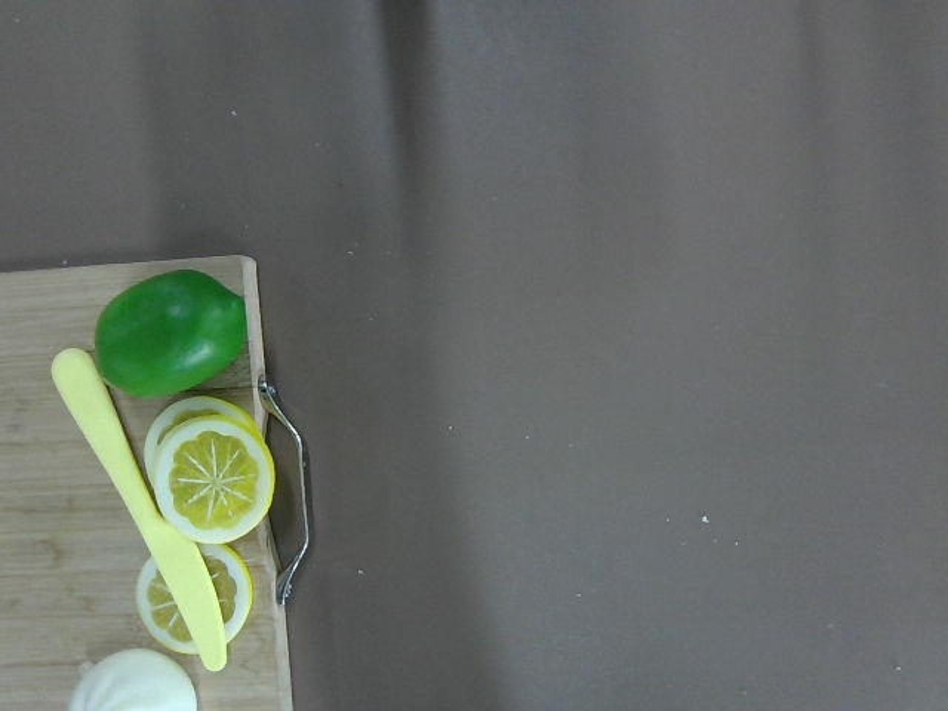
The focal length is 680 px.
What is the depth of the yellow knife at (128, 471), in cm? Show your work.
Physical size ≈ 16.9 cm
Endpoints: (64, 350), (226, 654)
Size in the image = sqrt((226 - 64)^2 + (654 - 350)^2) = 344 px
Distance = focal length * physical size / size in the image = 680 * 16.9 / 344 = 33.4 cm
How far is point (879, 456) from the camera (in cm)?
33.7
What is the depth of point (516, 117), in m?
0.338
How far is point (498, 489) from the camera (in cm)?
34.8
